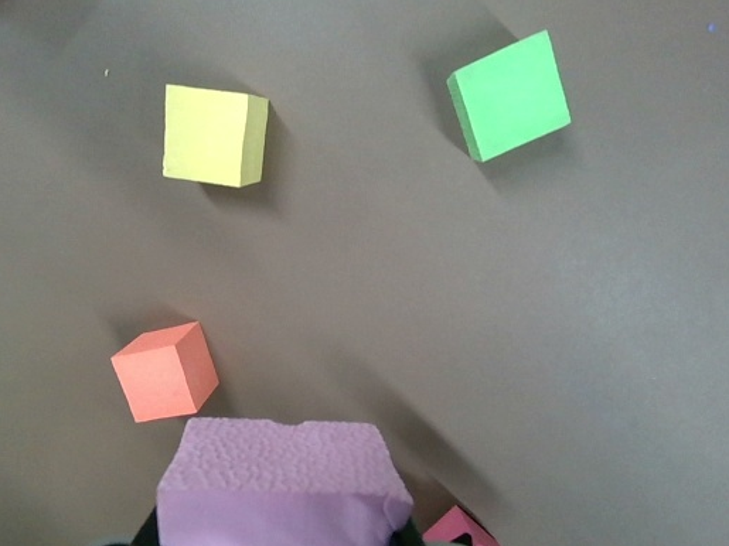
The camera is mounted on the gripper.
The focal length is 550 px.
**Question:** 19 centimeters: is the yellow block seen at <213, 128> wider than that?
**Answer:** no

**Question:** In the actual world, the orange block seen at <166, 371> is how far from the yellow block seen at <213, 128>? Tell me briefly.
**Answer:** They're about 19.5 centimeters apart.

